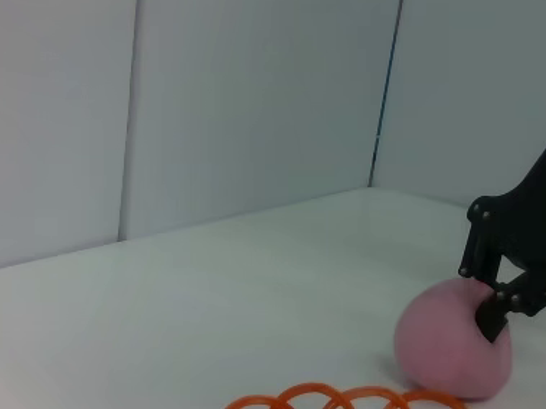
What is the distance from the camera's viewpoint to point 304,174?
812mm

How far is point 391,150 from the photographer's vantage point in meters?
0.907

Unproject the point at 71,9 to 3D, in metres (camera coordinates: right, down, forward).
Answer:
(-0.124, -0.120, 0.545)

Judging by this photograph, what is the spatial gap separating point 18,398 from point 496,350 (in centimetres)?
23.2

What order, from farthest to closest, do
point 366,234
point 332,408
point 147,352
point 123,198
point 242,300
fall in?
1. point 366,234
2. point 123,198
3. point 242,300
4. point 147,352
5. point 332,408

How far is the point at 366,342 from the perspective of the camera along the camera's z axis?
0.512 meters

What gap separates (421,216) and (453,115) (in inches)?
4.42

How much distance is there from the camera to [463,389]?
439 mm

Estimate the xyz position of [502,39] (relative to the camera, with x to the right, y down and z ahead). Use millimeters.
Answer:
(212, -153, 830)

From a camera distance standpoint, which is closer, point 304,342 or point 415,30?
point 304,342

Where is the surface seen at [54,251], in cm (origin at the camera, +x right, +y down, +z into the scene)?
(-14.8, 3.2, 58.9)

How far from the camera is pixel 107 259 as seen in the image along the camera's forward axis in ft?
1.957

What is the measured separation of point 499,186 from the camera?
0.857 meters

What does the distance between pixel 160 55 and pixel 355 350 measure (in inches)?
10.08

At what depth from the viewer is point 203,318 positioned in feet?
1.691

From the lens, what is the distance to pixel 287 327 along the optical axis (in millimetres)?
519

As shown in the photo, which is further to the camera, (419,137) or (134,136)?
(419,137)

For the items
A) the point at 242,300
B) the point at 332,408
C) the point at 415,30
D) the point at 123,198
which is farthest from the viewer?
the point at 415,30

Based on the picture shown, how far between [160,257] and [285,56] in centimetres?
22.0

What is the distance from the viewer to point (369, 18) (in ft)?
2.714

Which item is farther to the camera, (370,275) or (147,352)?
(370,275)

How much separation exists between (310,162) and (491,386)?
15.83 inches

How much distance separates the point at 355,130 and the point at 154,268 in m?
0.337
